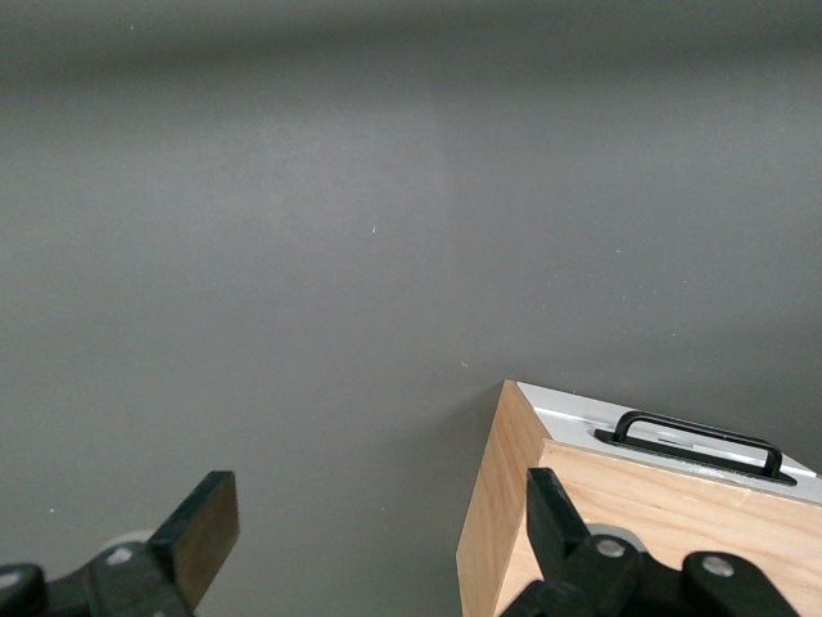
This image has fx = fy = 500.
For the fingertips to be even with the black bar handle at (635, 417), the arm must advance 32.0 centimeters.
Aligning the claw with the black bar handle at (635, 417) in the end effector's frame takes 22.7 centimeters right and 6.8 centimeters down.
